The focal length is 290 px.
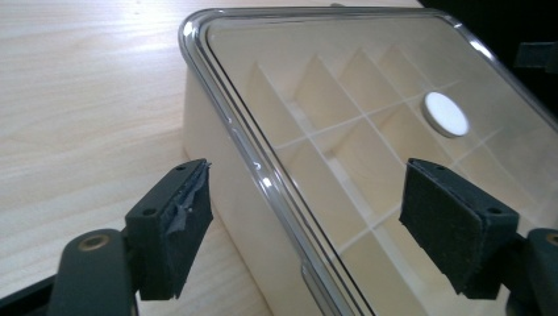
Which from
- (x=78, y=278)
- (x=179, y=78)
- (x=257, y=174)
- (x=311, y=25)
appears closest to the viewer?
(x=78, y=278)

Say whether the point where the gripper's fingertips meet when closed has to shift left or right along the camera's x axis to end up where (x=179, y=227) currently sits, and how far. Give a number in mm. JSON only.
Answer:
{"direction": "left", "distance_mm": 36}

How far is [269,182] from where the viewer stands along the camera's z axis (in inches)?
4.35

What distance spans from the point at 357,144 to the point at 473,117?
14.2cm

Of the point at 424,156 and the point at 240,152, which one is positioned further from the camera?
the point at 424,156

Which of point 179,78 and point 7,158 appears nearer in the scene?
point 7,158

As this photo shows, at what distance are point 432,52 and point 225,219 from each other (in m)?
0.27

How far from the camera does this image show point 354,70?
26.4cm

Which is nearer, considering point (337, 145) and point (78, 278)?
point (78, 278)

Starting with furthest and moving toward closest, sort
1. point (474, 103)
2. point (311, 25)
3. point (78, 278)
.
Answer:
1. point (474, 103)
2. point (311, 25)
3. point (78, 278)

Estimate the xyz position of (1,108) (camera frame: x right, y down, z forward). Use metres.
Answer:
(-0.160, -0.029, 0.164)

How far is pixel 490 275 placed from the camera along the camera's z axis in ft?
0.23

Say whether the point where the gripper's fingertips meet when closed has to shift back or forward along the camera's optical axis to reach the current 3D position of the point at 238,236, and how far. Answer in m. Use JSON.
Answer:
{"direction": "forward", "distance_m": 0.049}

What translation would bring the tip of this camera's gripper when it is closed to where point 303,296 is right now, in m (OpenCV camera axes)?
(0.001, 0.052, 0.008)

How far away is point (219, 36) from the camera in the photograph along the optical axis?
0.15 m

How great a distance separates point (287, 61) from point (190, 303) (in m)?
0.17

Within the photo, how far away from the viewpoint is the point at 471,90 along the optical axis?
28.1cm

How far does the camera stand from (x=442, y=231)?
0.261ft

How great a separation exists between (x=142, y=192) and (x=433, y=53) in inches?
11.67

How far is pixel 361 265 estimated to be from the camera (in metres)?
0.16

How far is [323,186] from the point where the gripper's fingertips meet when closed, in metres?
0.07

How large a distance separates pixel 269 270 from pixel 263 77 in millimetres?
119

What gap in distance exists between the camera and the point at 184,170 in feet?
0.29

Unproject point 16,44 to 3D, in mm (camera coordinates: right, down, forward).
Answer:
(-173, -75, 187)

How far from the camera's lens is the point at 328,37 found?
21.8cm

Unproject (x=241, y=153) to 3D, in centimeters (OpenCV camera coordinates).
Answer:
(-1.5, -0.2, 11.6)

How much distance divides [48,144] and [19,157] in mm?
15
